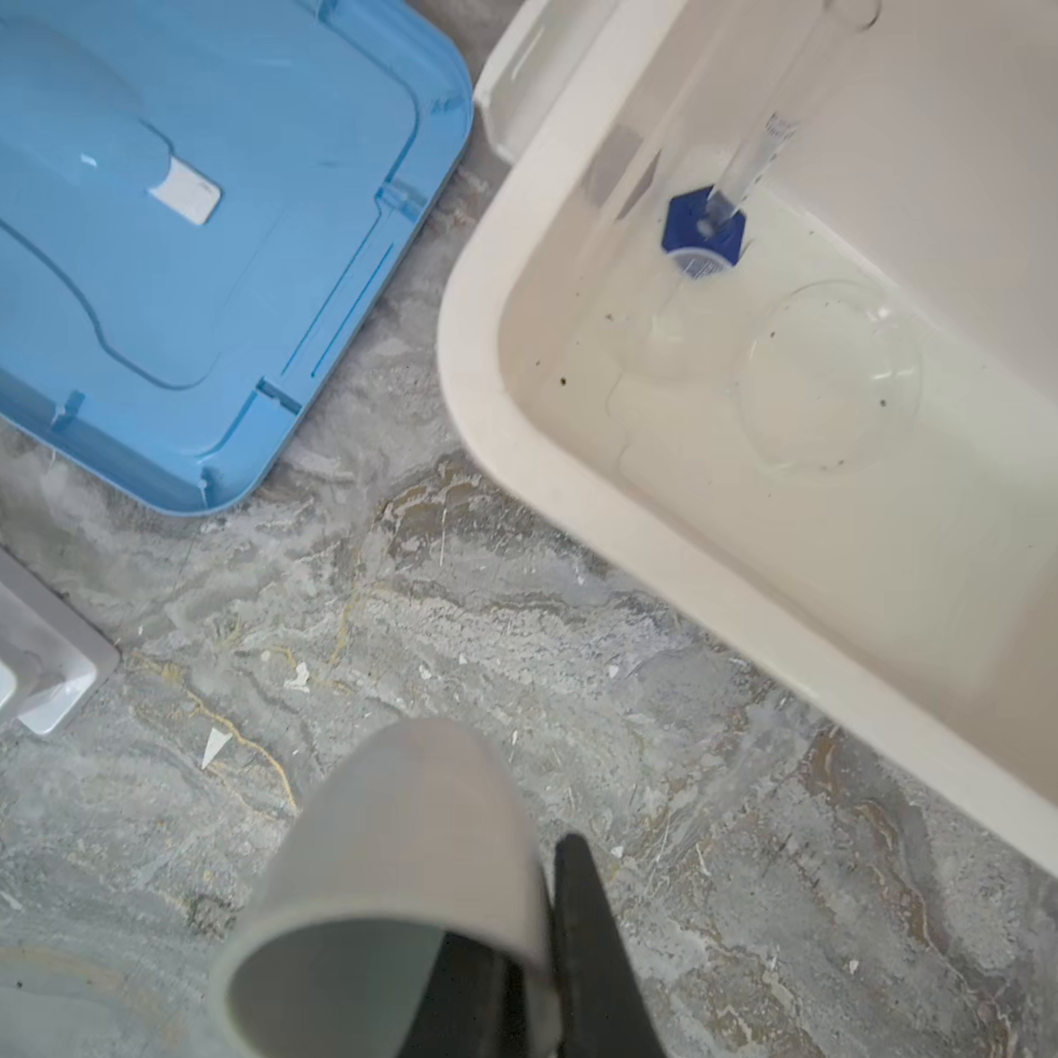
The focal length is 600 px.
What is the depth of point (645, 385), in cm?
30.3
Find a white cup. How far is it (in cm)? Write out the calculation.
Location: (403, 861)
Endpoints: (246, 904), (547, 891)
Apparent span = √((547 − 246)² + (904 − 891)²) = 301 px
Actual span ≈ 3.6 cm
Distance from the camera = focal length × actual span ÷ apparent span = 600 × 3.6 ÷ 301 = 7.2 cm
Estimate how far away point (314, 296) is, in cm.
28.5
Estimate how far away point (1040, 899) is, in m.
0.329
